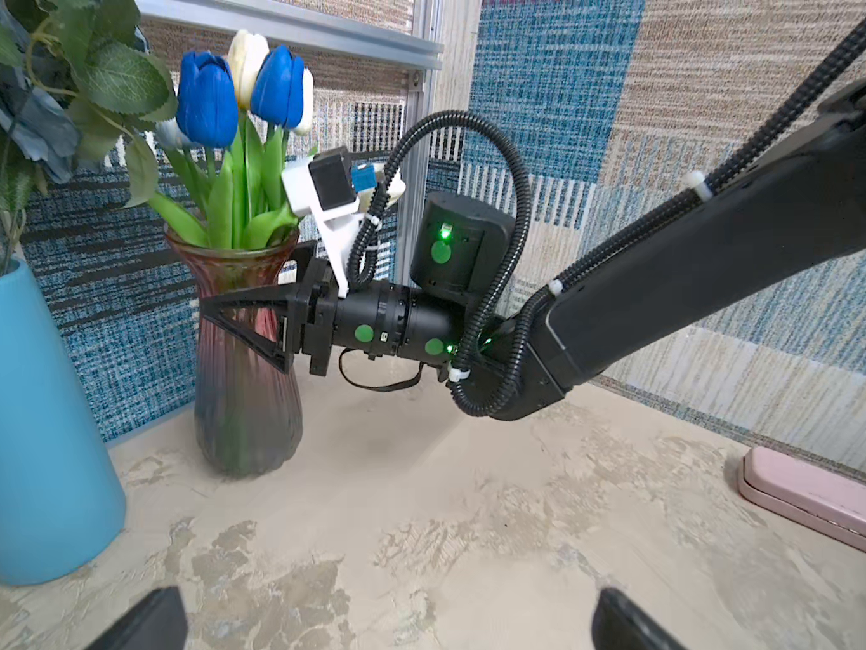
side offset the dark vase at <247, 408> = left by 0.117 m
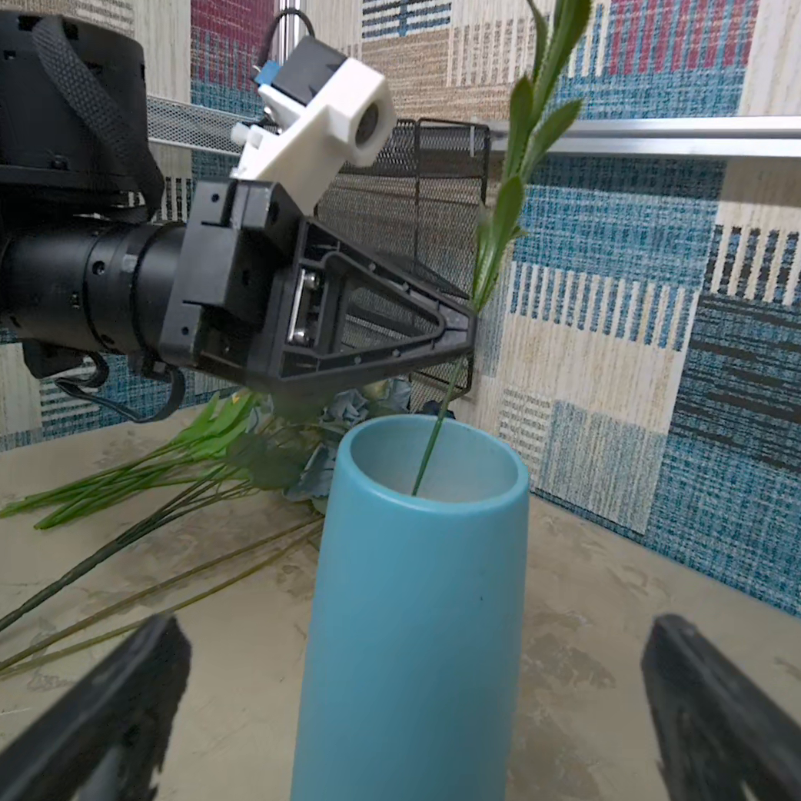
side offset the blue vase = right by 0.001 m
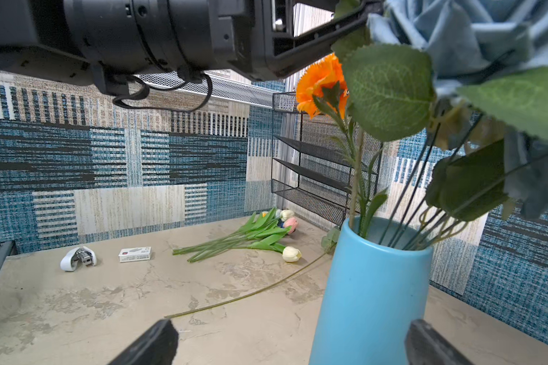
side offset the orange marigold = right by 0.031 m
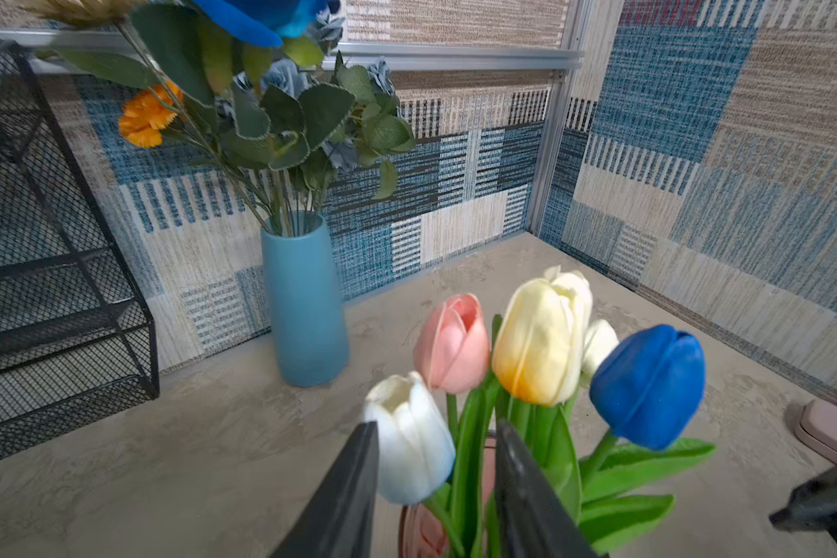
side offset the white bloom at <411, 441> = left by 0.007 m
